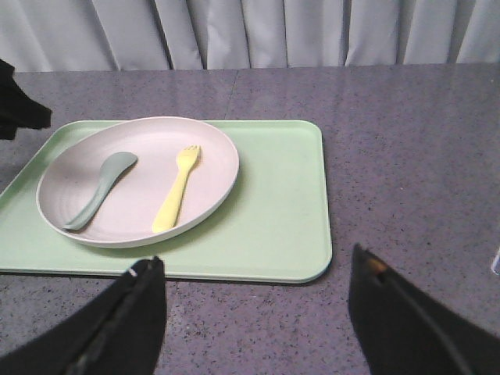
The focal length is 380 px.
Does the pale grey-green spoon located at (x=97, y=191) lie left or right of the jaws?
I'm going with left.
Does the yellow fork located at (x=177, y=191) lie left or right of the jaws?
I'm going with left.
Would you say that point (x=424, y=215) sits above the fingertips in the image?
Yes.
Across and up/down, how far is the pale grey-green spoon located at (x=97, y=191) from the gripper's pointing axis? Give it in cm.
Move the gripper 17.8 cm left and 9.9 cm down.
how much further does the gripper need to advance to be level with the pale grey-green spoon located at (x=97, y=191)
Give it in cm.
31.3 cm in the pointing direction.
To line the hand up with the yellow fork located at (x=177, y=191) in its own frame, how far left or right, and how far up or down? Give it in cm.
In the gripper's frame, pointing the fingers straight at the yellow fork located at (x=177, y=191) calls for a shift of 8.6 cm left and 9.9 cm down.
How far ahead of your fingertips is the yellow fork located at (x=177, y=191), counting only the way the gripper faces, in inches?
12.4 in ahead.
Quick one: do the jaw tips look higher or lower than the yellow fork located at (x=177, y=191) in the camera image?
In the camera image, the jaw tips appear lower than the yellow fork located at (x=177, y=191).
